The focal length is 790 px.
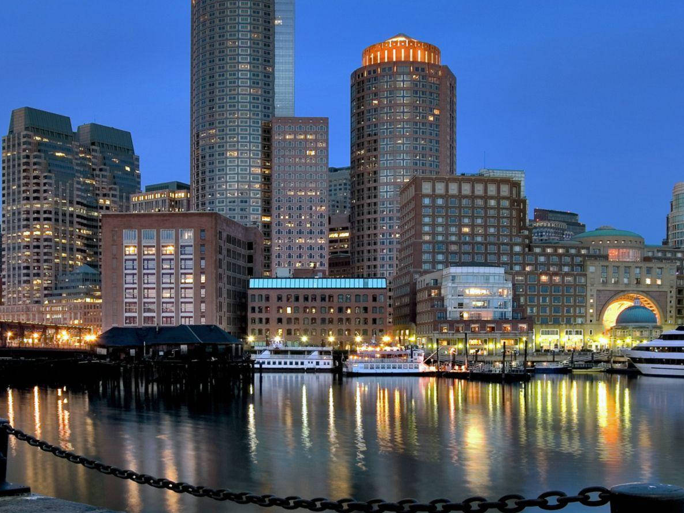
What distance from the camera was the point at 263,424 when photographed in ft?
204

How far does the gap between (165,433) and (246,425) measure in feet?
23.8

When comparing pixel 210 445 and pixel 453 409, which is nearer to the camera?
pixel 210 445

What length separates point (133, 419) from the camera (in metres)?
66.3

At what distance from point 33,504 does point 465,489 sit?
24.8m

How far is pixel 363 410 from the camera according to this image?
73.6 metres

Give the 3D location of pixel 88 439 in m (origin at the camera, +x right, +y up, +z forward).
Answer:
(-16.91, -12.21, 52.50)

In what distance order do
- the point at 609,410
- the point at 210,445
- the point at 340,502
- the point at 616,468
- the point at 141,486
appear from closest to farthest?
the point at 340,502
the point at 141,486
the point at 616,468
the point at 210,445
the point at 609,410

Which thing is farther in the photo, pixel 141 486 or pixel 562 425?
pixel 562 425

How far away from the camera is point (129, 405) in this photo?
79.1 meters

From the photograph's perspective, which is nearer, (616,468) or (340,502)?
(340,502)

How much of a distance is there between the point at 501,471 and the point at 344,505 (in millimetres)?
32522

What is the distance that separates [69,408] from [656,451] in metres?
52.7

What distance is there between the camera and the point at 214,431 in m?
57.5

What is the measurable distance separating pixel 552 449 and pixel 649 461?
19.9ft

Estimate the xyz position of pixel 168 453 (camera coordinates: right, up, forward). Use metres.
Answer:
(-10.19, -11.55, 46.34)

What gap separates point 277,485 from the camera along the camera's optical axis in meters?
36.6

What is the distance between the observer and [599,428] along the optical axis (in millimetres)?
59422

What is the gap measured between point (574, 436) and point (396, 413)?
1995cm

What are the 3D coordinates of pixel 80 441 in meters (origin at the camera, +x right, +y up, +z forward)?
(-17.17, -12.13, 51.65)

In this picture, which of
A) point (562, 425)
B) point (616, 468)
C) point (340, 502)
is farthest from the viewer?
point (562, 425)

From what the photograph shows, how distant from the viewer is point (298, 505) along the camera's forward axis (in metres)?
11.1

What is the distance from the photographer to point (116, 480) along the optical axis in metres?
35.5
